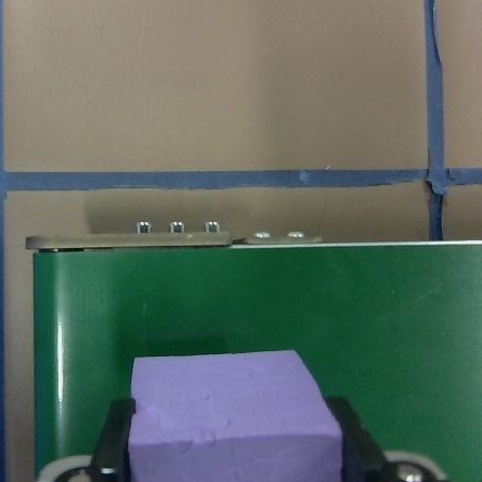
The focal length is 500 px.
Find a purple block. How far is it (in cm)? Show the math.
Position in the image: (236, 429)
Edges: (131, 427), (338, 427)
Apparent size = 338 − 131 = 207 px
True size ≈ 5.6 cm
Distance = focal length × true size / apparent size = 500 × 5.6 / 207 = 13.5 cm
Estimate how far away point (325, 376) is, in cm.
20.3
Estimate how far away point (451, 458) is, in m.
0.208
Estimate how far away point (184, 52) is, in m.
0.269
